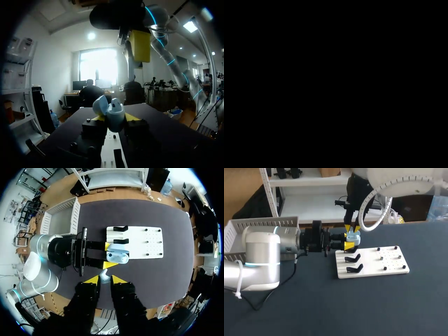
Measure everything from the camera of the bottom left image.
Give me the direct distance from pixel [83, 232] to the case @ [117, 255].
10.8 cm.

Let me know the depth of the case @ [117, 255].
16.1 cm.

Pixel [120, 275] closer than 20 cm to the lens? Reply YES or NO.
NO.

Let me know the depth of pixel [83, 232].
18.7 cm.

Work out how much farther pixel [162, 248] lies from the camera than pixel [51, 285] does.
9.1 cm.

